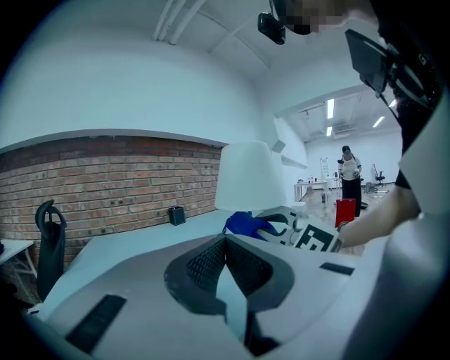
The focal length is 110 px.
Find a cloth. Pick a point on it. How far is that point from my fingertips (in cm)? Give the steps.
Where the fingertips would meet: pixel (232, 230), depth ≈ 11.0 cm
Cloth: pixel (246, 224), depth ≈ 24.9 cm
Ahead = object depth - fingertip depth = 24.9 - 11.0 = 13.9 cm
Right of the fingertips ≈ 4.5 cm
Down from the fingertips ≈ 5.4 cm
Straight-line distance = √(ahead² + right² + down²) = √(13.9² + 4.5² + 5.4²) = 15.6 cm
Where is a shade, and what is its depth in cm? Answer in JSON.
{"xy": [249, 176], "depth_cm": 24.7}
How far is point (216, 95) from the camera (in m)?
1.044
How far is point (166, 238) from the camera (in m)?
0.500
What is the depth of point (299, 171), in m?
3.641
